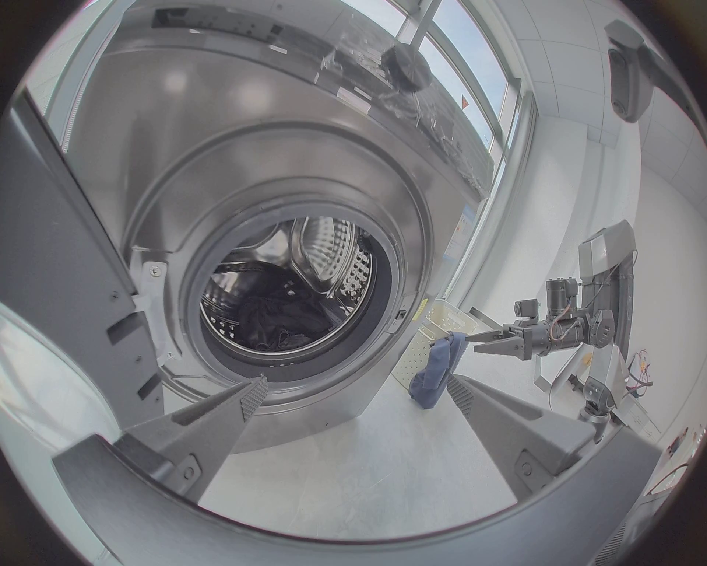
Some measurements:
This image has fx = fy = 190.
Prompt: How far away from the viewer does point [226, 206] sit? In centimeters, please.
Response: roughly 14.4 centimetres

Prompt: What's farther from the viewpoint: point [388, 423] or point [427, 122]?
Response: point [388, 423]

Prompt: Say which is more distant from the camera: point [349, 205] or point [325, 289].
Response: point [325, 289]

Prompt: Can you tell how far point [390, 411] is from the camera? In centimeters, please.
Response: roughly 65.5 centimetres

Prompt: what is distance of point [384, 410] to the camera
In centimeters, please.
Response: roughly 65.2 centimetres

